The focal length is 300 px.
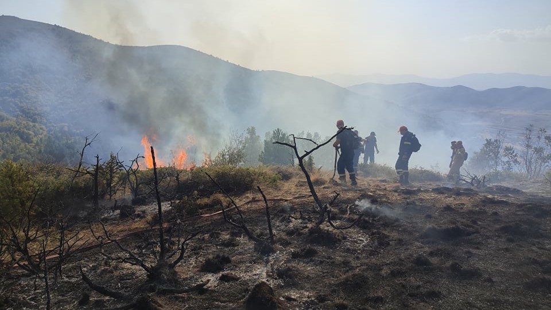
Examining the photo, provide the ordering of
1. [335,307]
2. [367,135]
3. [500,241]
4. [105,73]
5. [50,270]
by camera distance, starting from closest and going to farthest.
[335,307] < [50,270] < [500,241] < [105,73] < [367,135]

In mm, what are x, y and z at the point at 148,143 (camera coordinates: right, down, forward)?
(-12747, -1127, 30375)

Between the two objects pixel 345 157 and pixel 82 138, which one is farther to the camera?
pixel 82 138

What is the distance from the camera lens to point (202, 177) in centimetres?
845

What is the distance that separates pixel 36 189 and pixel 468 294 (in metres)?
7.23

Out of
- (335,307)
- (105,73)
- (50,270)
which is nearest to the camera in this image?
(335,307)

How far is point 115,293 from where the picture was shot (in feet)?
10.6

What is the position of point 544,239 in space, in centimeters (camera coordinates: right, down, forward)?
(422, 132, 473)

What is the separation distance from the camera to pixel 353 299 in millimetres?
3227

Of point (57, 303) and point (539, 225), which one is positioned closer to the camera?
point (57, 303)

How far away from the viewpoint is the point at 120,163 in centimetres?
765

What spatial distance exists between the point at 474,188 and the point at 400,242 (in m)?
8.37

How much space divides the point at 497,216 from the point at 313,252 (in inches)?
163

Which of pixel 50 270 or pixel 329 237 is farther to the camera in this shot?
pixel 329 237

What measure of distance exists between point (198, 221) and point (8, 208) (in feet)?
10.1

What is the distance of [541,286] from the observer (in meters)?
3.37

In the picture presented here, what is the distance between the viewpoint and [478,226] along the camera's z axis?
542 cm

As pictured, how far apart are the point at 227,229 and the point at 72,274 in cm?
241

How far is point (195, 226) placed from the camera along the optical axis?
5.73m

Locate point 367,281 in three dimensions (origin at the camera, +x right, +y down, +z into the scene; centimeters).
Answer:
(108, 149, 354)

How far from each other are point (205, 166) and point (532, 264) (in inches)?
350

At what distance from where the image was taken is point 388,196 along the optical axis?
7957 mm

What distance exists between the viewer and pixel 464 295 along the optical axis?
3.24 metres
